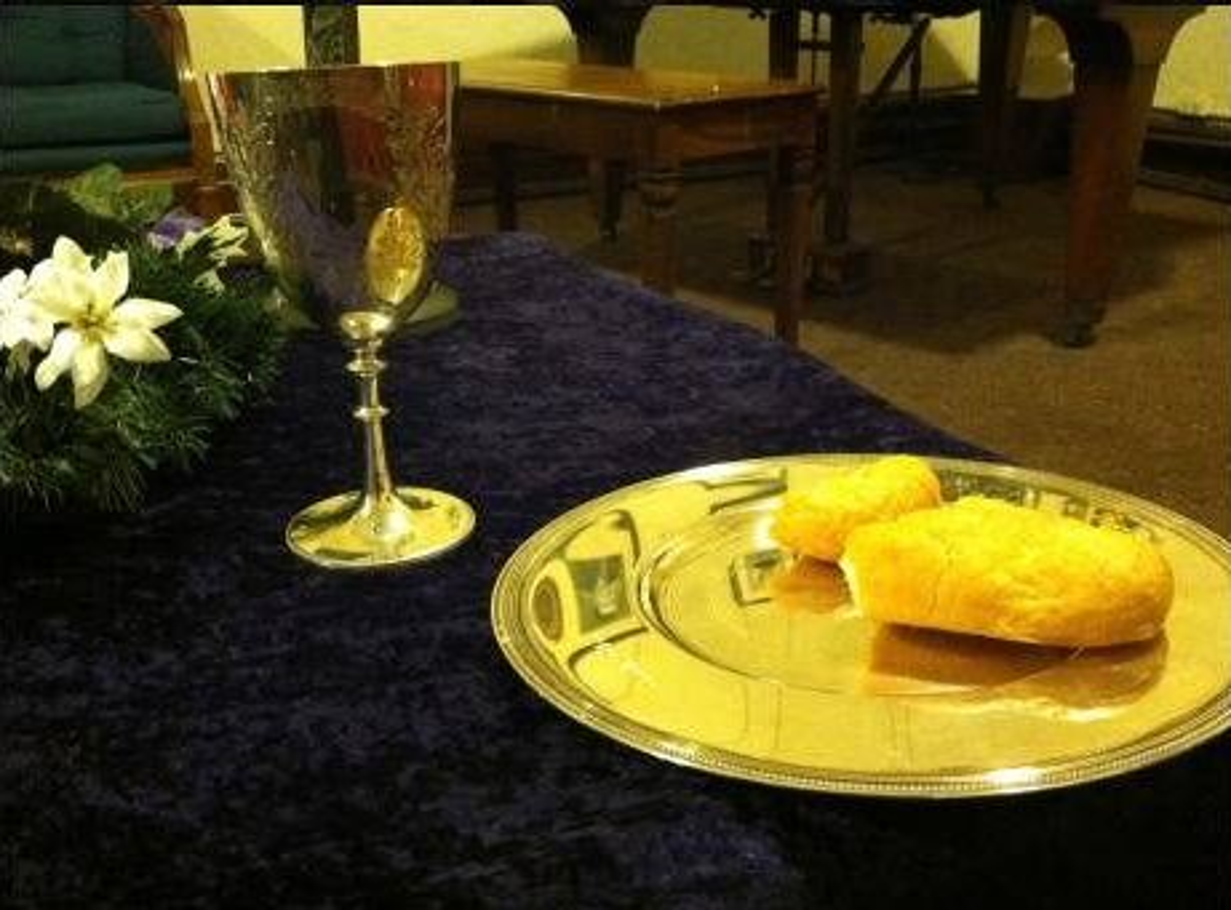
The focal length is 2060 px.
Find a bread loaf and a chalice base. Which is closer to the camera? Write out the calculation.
Bread loaf: pixel (1010, 575), depth ≈ 77.7 cm
Chalice base: pixel (380, 529), depth ≈ 93.6 cm
Compare the depths: 77.7 < 93.6
Answer: bread loaf
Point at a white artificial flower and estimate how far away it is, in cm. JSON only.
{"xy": [94, 318], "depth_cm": 90.9}
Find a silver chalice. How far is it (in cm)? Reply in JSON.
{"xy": [353, 257], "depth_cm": 92.1}
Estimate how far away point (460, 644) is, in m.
0.841
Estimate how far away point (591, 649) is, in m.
0.811
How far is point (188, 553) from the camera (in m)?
0.942
